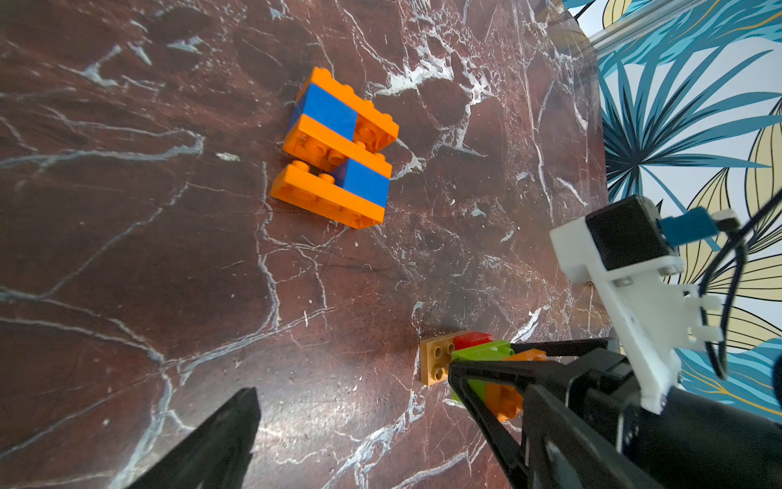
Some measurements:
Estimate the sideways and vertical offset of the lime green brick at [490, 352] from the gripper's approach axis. 0.078 m to the right / 0.078 m down
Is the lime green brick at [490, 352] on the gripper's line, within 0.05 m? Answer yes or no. no
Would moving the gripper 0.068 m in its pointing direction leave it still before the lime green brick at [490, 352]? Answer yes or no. yes
